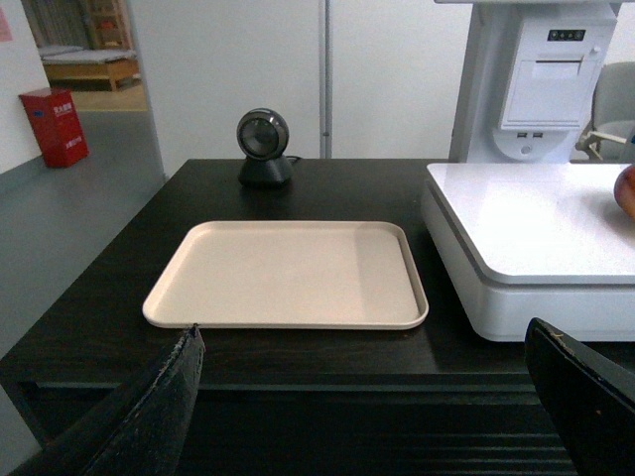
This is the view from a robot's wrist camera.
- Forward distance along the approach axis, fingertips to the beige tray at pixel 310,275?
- 13 inches
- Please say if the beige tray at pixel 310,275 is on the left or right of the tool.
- left
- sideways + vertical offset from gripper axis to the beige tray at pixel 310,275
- 1 inch left, then 8 inches down
